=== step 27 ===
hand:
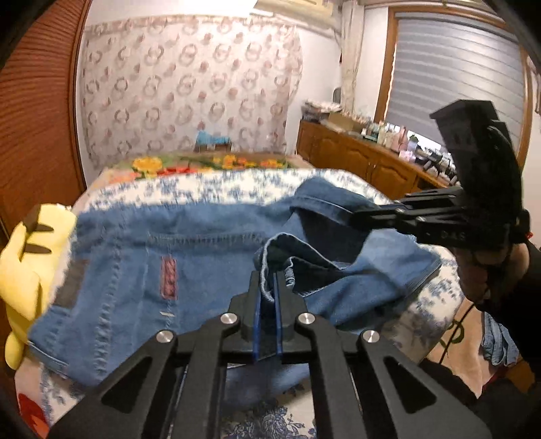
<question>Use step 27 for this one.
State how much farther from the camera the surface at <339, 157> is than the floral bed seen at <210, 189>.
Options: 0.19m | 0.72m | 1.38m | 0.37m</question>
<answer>1.38m</answer>
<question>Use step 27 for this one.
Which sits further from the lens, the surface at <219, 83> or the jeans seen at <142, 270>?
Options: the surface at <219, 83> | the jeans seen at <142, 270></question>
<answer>the surface at <219, 83></answer>
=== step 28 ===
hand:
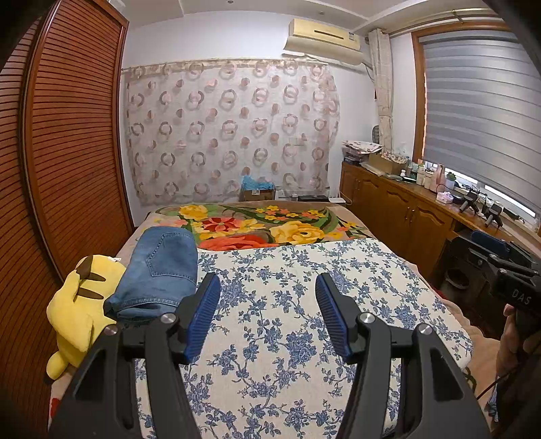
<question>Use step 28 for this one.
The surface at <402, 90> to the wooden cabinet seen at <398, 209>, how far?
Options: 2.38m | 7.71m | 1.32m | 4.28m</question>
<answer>1.32m</answer>
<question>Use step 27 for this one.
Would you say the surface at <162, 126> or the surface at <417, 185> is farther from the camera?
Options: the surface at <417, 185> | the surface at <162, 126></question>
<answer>the surface at <162, 126></answer>
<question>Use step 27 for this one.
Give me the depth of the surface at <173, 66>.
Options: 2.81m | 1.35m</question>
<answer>1.35m</answer>
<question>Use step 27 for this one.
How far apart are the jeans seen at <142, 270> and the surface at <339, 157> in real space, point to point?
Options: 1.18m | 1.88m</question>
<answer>1.88m</answer>
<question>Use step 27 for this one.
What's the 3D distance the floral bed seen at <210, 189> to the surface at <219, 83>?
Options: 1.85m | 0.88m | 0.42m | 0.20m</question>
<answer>1.85m</answer>
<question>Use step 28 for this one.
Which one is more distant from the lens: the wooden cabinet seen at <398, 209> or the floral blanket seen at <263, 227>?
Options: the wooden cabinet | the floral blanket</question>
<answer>the wooden cabinet</answer>
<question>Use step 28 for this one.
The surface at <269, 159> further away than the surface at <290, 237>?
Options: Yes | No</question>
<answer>Yes</answer>
